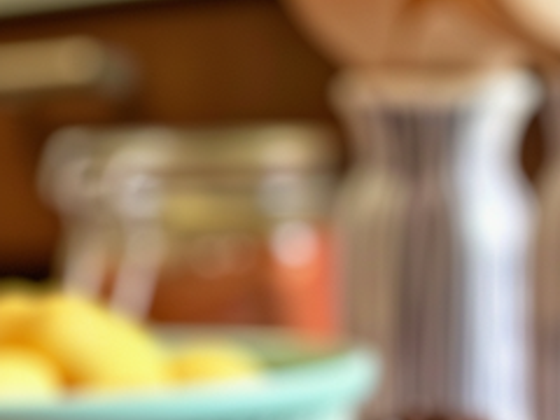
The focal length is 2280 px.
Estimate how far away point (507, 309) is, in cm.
62.4
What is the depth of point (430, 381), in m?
0.620
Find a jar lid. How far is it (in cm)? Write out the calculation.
Pixel: (185, 152)
Edges: (43, 159), (337, 145)
Span in pixels = √((337 − 43)² + (159 − 145)²) = 294 px
Actual span ≈ 10.1 cm
Depth = focal length × actual span ÷ span in pixels = 2280 × 10.1 ÷ 294 = 78.3 cm
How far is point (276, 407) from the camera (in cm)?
56.5
